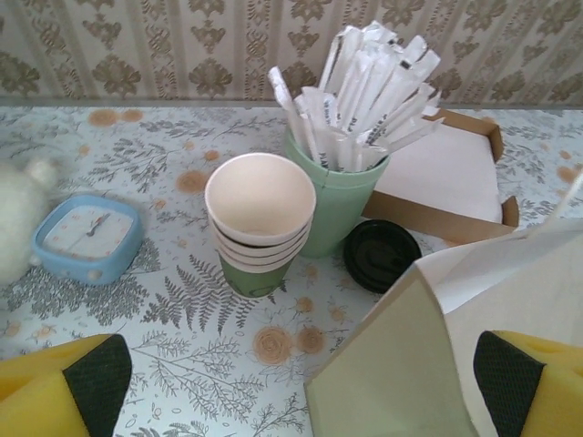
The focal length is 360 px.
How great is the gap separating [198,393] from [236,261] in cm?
14.3

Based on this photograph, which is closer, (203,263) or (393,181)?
(203,263)

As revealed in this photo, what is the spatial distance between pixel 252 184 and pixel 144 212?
19.3 centimetres

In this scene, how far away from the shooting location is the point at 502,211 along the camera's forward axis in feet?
1.56

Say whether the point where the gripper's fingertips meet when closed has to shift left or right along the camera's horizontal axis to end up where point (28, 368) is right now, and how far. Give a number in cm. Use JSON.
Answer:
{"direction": "left", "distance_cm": 5.7}

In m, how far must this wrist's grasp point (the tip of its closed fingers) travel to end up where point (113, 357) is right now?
0.05

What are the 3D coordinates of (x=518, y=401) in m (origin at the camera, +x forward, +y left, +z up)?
(0.077, -0.049, -0.040)

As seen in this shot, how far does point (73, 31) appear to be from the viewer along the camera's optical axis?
18.96 inches

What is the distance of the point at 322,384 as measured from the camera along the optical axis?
0.28m

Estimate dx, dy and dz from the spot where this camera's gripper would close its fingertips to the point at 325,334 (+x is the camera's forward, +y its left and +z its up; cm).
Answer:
(29.4, -3.2, -9.2)

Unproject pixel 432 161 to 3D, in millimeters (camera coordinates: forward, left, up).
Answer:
(507, -197, 82)

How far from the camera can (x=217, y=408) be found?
0.33m

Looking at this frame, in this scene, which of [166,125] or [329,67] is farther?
[166,125]

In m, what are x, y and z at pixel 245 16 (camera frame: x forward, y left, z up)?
(0.503, 0.070, 0.289)

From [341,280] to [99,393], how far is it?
0.36m

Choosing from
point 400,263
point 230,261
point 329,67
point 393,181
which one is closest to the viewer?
point 230,261

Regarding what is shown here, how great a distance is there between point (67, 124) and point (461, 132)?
1.953 feet

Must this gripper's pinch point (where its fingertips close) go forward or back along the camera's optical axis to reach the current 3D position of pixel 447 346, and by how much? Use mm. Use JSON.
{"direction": "forward", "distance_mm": 29}

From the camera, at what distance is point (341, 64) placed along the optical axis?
0.31m

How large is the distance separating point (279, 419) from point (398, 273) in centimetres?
20.5

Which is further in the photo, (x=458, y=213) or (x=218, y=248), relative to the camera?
(x=458, y=213)

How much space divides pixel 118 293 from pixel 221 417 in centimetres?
16.9

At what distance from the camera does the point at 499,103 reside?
0.72m

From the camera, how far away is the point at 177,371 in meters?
0.35

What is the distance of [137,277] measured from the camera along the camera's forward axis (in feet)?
1.29

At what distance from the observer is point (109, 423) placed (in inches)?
3.42

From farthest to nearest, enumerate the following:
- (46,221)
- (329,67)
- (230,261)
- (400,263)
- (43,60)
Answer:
(43,60), (400,263), (46,221), (329,67), (230,261)
